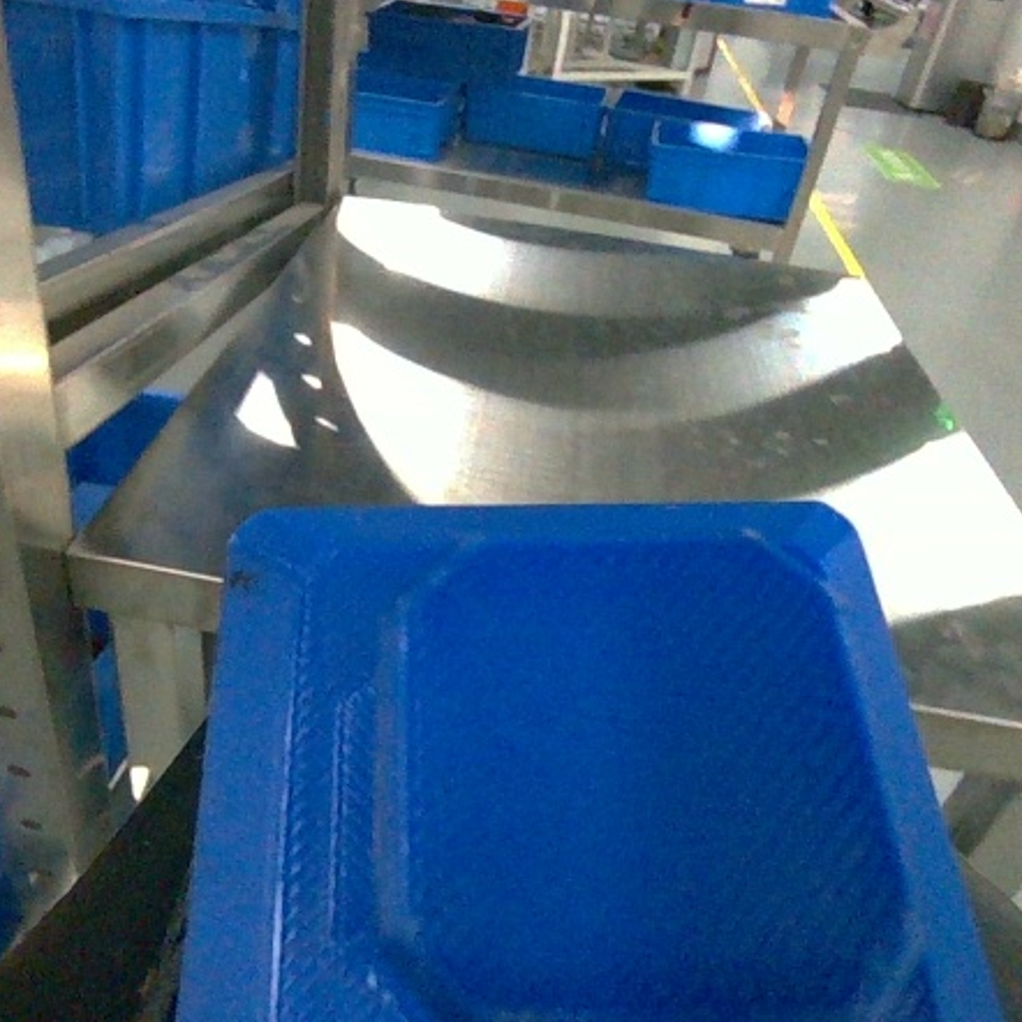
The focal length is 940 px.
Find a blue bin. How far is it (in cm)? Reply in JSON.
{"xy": [546, 766], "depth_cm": 6.3}
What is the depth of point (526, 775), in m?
0.063
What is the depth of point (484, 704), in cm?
6.4
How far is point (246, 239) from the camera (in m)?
0.804
